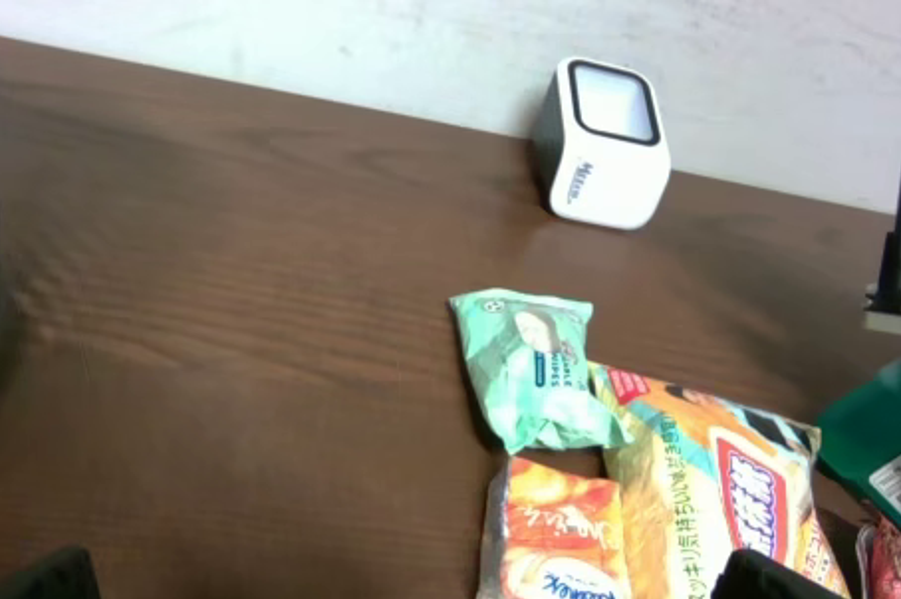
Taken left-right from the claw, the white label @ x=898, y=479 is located 25 cm right.
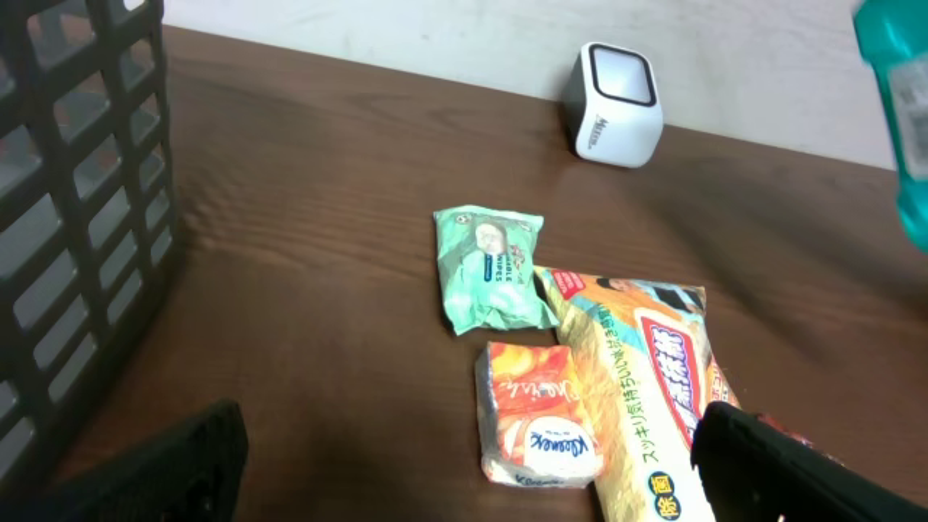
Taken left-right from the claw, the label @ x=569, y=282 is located 7 cm right.
